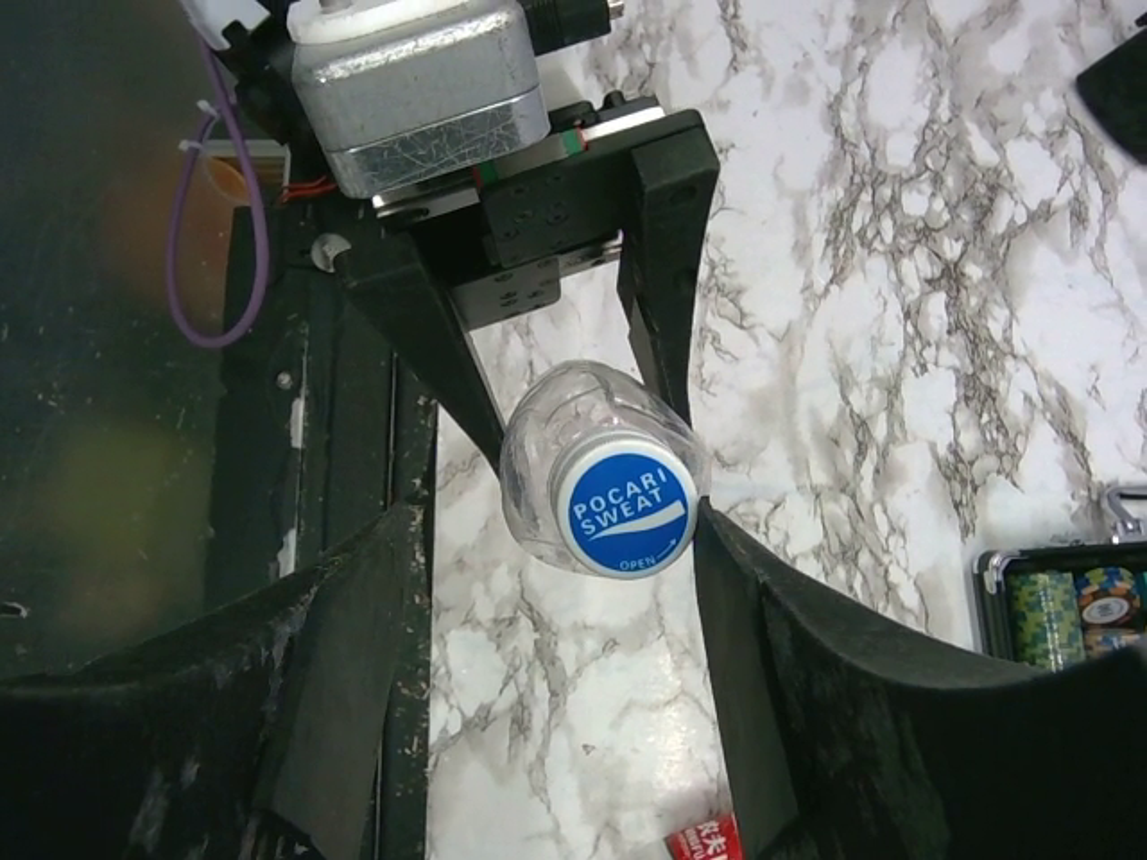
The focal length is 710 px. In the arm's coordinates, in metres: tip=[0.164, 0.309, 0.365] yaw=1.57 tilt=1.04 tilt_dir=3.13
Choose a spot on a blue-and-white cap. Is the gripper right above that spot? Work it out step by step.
Blue-and-white cap: at (622, 493)
Spot straight below the gripper: (561, 547)
Gap right in the image ≈ 0.014 m
Gap up in the image ≈ 0.006 m
Image right, in the arm's axes = (cos(yaw), sin(yaw)) = (cos(1.57), sin(1.57)) = (0.001, 1.000)
Image up, in the arm's axes = (-sin(yaw), cos(yaw)) = (-1.000, 0.001)
Move = gap right · image right + gap up · image up = 0.014 · (0.001, 1.000) + 0.006 · (-1.000, 0.001) = (-0.006, 0.014) m
Target = tip + move = (0.164, 0.309) + (-0.006, 0.014) = (0.158, 0.323) m
Length of the move = √((-0.006)² + 0.014²) = 0.015 m
Lined up (within 0.02 m)? 0.015 < 0.02, so yes
